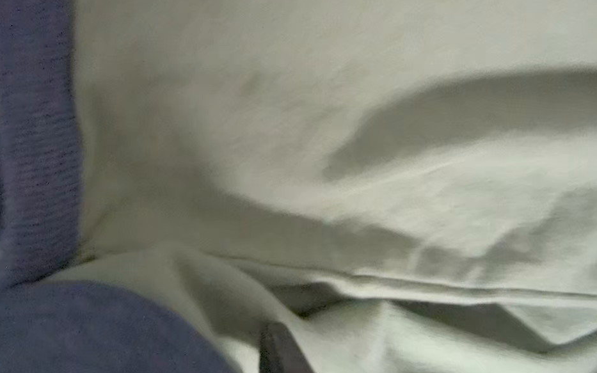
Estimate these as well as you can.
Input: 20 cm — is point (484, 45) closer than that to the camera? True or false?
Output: true
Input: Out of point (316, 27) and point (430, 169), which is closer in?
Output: point (316, 27)
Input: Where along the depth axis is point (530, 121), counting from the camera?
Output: 13.2 cm
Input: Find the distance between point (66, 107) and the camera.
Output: 8.4 cm
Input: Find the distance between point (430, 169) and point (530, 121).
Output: 2.9 cm
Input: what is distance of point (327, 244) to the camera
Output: 12.7 cm
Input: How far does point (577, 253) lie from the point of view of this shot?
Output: 16.0 cm
